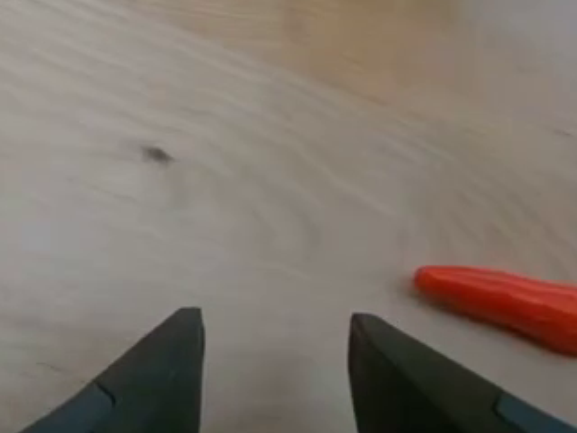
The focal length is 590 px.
Which one is more distant from the lens: point <511, 47> or point <146, 240>? Answer in JSON.

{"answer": "point <511, 47>"}

distance from camera to point <233, 183>? Give it in metres. Roughly is fine. Answer in JSON.

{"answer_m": 0.14}

Depth of point <262, 285> from the viewer? Give it in metres. Roughly is fine. Answer in JSON.

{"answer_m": 0.14}

Check the photo: how much farther is point <550, 27> than point <146, 51>? Give it in metres. Roughly is fine. Answer in JSON.

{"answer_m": 0.04}

Where along the depth axis is point <98, 381>, counting from the camera? Give it in metres. Roughly is fine. Answer in JSON.

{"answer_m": 0.07}

